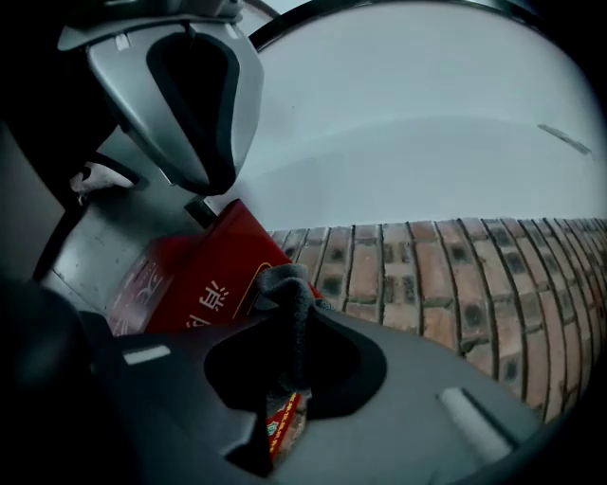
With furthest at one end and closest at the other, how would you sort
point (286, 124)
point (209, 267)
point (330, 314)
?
point (286, 124) → point (330, 314) → point (209, 267)

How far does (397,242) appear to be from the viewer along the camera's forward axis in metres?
0.25

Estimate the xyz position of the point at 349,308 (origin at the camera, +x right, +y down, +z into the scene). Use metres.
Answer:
(0.075, 0.111, 0.207)

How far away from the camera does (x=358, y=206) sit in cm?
29.3

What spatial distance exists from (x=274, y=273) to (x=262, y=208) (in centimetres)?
31.9

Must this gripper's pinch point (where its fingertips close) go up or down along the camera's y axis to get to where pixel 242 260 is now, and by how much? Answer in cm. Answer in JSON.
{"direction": "up", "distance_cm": 3.8}

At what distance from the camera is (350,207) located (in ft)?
0.99

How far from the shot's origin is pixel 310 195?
1.047 feet

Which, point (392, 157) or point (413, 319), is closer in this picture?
point (413, 319)

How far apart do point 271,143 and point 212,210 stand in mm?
313

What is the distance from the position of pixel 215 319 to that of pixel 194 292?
21 millimetres

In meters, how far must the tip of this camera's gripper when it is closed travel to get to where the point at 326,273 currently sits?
0.17

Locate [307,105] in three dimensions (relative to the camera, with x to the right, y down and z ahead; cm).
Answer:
(1.5, -34.9, 29.7)

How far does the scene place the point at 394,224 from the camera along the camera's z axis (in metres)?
0.28

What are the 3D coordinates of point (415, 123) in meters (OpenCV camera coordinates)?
(0.239, -0.241, 0.204)

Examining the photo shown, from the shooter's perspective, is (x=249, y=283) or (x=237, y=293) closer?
(x=237, y=293)

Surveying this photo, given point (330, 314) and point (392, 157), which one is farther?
point (392, 157)

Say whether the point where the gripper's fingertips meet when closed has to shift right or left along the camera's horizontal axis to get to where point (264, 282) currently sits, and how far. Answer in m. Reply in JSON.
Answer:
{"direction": "left", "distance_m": 0.023}

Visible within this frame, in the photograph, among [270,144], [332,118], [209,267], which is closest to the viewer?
[209,267]

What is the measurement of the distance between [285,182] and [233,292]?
0.953ft

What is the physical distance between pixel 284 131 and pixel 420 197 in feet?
1.30

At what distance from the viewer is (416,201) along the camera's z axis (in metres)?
0.24

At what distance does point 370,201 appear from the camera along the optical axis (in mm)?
276

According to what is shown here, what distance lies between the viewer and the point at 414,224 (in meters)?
0.25

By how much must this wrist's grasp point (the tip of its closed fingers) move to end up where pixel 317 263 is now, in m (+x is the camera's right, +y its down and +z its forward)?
(0.039, 0.000, 0.189)

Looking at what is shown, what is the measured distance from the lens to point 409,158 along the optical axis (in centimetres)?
21.5

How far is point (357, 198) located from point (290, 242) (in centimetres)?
19.8
